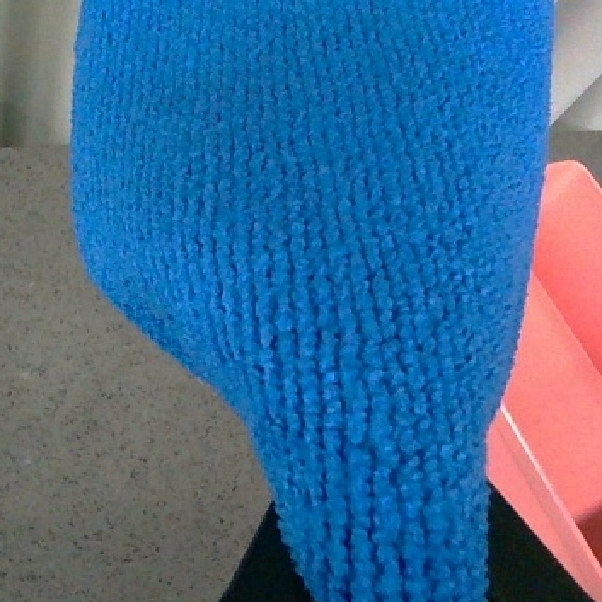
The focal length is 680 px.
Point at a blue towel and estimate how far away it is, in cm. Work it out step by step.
Location: (312, 106)
Opposite edges: (90, 274), (524, 292)
Size in pixels = √((524 − 90)² + (292 − 274)²) = 434 px
Physical size ≈ 6.0 cm
Distance = focal length × physical size / size in pixels = 680 × 6.0 / 434 = 9.4 cm
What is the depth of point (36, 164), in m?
0.52
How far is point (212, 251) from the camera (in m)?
0.08
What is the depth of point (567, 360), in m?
0.60
